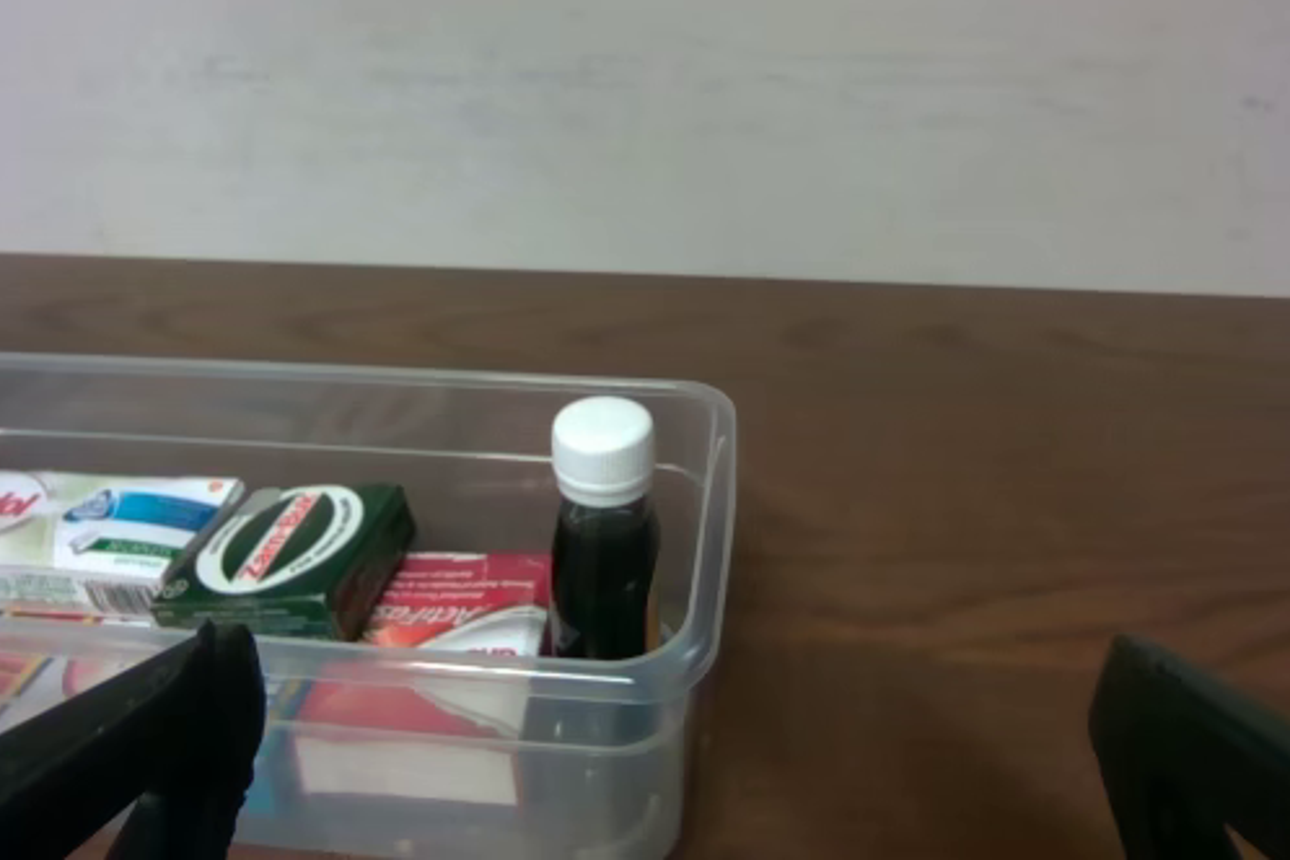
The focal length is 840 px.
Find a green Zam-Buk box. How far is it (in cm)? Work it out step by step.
Location: (296, 563)
Endpoints: (180, 562), (400, 562)
Apparent size = 400 - 180 = 220 px
Real size ≈ 7.1 cm
Distance = focal length × real size / apparent size = 840 × 7.1 / 220 = 27.1 cm
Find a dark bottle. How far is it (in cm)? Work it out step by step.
Location: (607, 545)
Endpoints: (558, 528), (656, 528)
Apparent size = 656 - 558 = 98 px
Real size ≈ 2.9 cm
Distance = focal length × real size / apparent size = 840 × 2.9 / 98 = 24.9 cm
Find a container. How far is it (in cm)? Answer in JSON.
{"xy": [560, 783], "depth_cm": 22.4}
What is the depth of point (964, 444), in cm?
43.4
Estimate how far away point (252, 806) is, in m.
0.247
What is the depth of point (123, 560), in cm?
28.0
